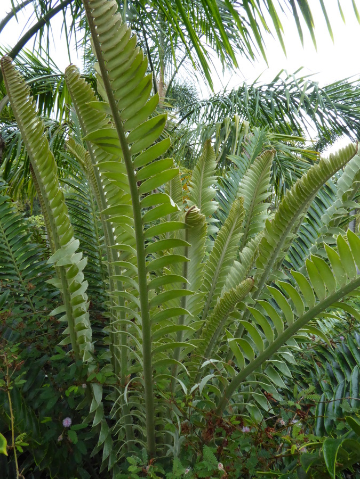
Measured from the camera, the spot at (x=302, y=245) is 2.4 m away.
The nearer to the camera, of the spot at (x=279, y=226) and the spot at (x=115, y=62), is the spot at (x=115, y=62).
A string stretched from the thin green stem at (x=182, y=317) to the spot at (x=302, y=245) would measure 1.0 m.
